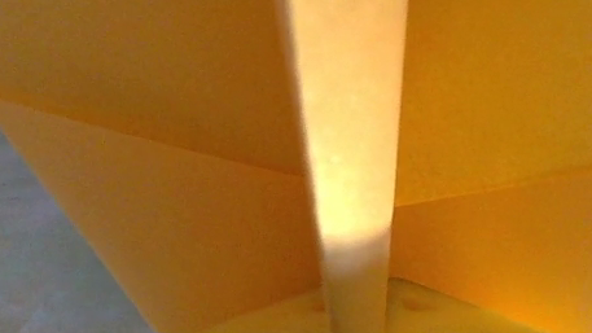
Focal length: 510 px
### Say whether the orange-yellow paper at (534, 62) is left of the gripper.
No.

